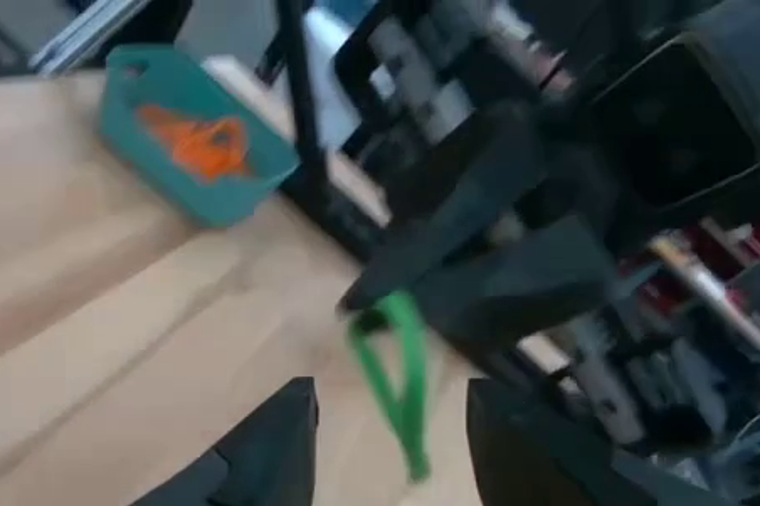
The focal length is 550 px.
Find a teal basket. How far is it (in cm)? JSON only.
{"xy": [157, 76], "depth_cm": 46.6}
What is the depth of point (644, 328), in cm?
18.2
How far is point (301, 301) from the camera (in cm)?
45.7
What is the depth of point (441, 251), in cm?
15.3
